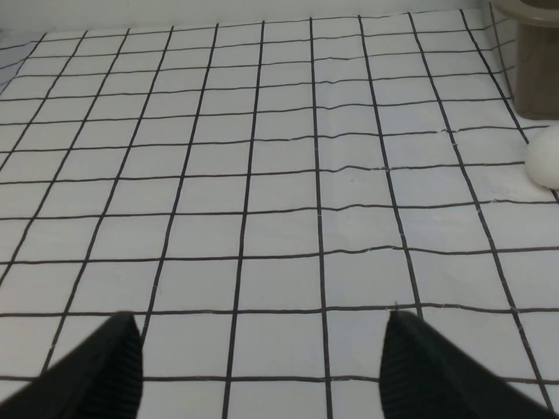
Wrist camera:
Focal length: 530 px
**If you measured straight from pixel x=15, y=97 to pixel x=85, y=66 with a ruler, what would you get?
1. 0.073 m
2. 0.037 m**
1

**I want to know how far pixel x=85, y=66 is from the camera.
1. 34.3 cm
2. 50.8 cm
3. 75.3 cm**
2

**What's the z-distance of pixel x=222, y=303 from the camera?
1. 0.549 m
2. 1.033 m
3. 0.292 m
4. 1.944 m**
3

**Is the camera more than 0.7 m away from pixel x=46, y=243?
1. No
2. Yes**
1

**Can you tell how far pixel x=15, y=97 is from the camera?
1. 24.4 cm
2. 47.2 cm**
2

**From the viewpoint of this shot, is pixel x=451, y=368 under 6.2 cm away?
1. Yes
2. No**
2

